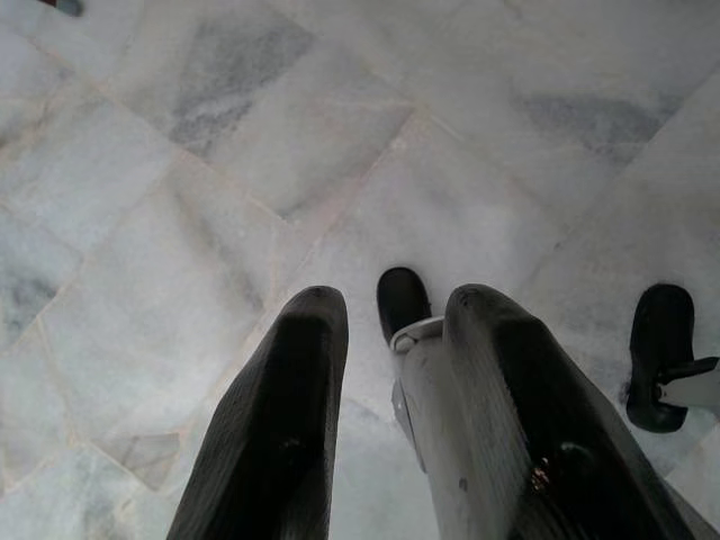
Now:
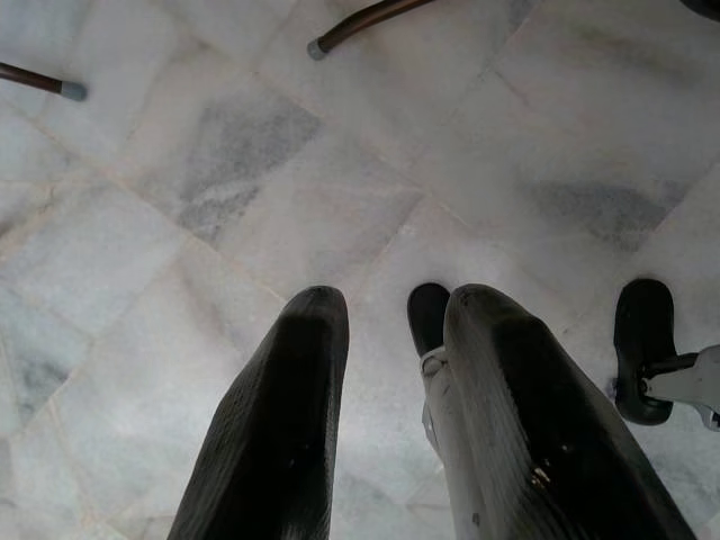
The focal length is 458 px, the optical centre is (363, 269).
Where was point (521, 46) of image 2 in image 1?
out of view
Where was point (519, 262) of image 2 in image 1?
[510, 175]
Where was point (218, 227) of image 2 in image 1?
[210, 142]
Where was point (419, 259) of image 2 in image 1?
[410, 172]
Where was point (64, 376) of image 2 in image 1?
[53, 292]
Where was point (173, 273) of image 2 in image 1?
[164, 188]
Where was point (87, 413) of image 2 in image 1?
[74, 330]
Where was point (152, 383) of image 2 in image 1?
[140, 298]
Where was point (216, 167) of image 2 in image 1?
[210, 82]
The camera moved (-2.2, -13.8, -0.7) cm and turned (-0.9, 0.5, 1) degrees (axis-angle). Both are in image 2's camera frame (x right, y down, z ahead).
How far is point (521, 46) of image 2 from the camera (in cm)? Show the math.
In image 1: out of view, so can't triangulate
Depth by eye ≈ 65.4 cm
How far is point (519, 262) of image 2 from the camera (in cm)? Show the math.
In image 1: (510, 175)
Lens distortion: small
Without the rotation = (510, 175) rotated by (0.9, -0.5, -1) degrees = (504, 165)
Disparity in y = 165 − 262 = -97 px
Pixels from centre = 165 − 269 = -104 px
Depth = (focal length × move down − pixels from centre × move ahead) / disparity = (458 × (-13.8) − (-104) × (-0.7)) / (-97) = (-6320.4 − 72.8) / (-97) = -6393.2 / (-97) = 65.9 cm
